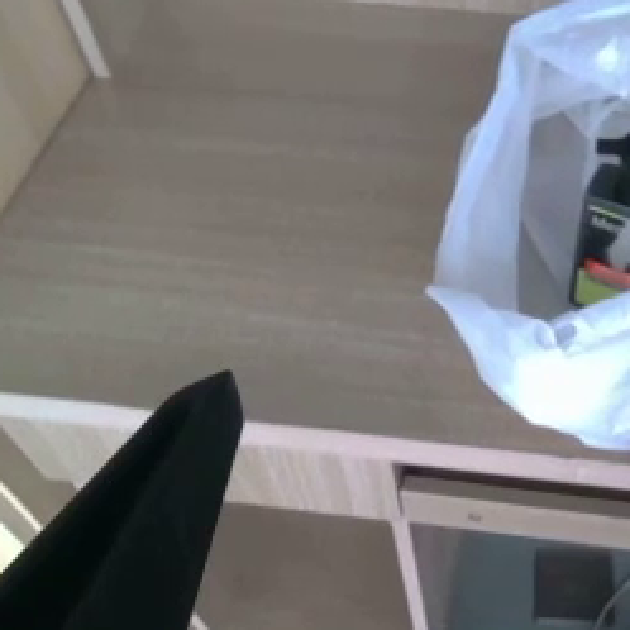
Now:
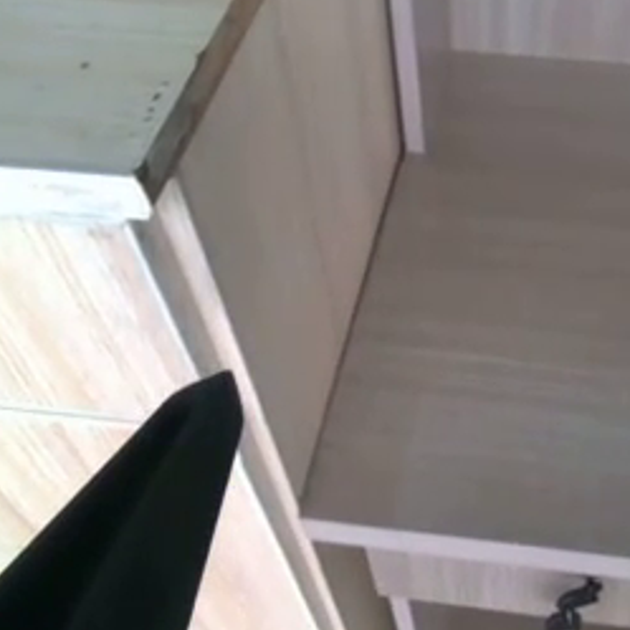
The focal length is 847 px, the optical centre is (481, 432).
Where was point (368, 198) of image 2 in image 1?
[15, 109]
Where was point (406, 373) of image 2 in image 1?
[32, 263]
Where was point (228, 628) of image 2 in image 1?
out of view
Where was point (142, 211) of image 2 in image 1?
out of view
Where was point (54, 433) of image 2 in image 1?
out of view
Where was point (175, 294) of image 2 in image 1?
out of view
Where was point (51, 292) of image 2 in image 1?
out of view
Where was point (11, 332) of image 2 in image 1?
out of view
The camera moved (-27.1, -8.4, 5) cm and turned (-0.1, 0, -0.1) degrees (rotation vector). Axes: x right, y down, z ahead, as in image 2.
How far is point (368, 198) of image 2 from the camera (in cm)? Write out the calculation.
Same point in image 1: (15, 109)
Lens distortion: too large to triangulate
Depth by eye ~ 57.4 cm
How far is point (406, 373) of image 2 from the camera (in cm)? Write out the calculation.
Same point in image 1: (32, 263)
Lens distortion: small
With the camera's turn undone = (32, 263) rotated by (0.1, 0, 0.1) degrees = (32, 261)
Disparity in x = 32 - 406 = -374 px
Pixels from centre = 32 - 481 = -449 px
Depth = (focal length * move right - pixels from centre * move ahead) / disparity = (847 * (-27.1) - (-449) * 5) / (-374) = (-22953.7 - (-2245)) / (-374) = -20708.7 / (-374) = 55.4 cm
